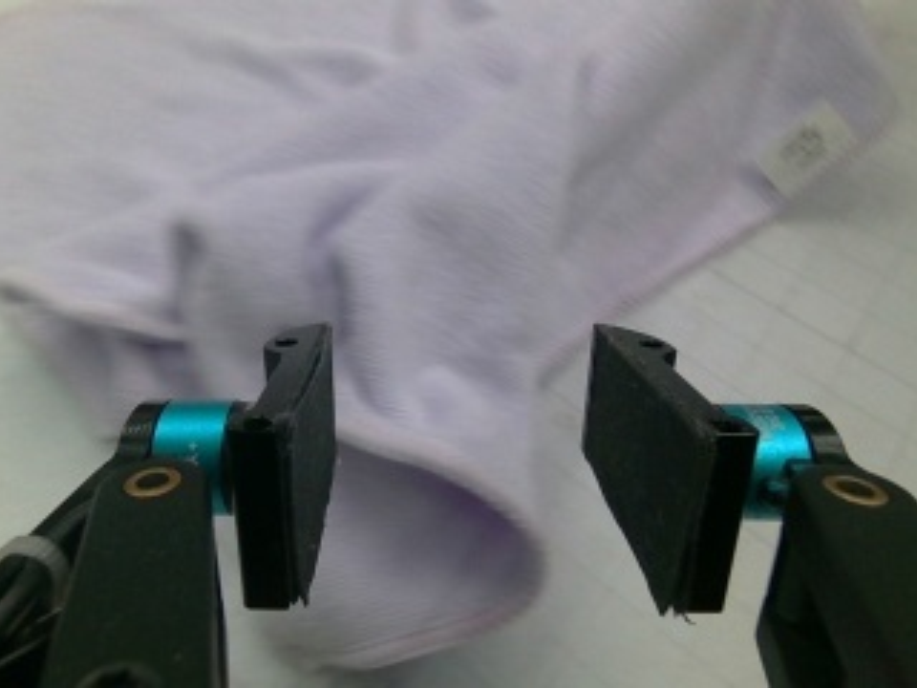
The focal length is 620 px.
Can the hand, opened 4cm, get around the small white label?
yes
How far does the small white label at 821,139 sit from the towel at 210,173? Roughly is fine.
Somewhere around 24cm.
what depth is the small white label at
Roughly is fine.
25cm from the camera.
